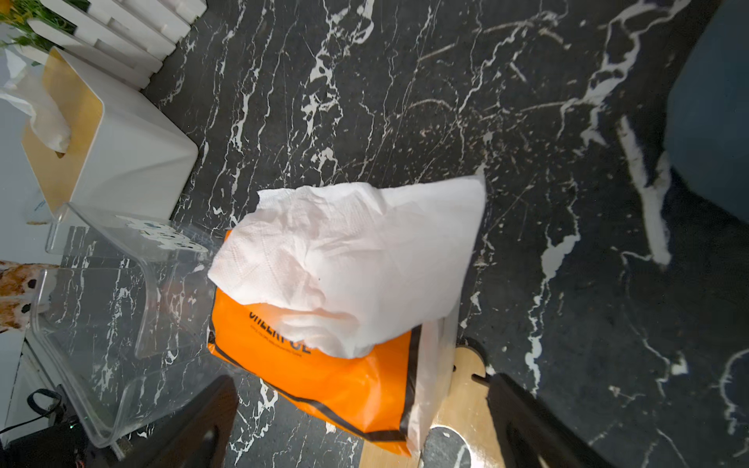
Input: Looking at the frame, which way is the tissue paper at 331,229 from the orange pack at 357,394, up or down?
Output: up
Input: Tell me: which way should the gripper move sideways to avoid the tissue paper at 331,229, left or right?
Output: right
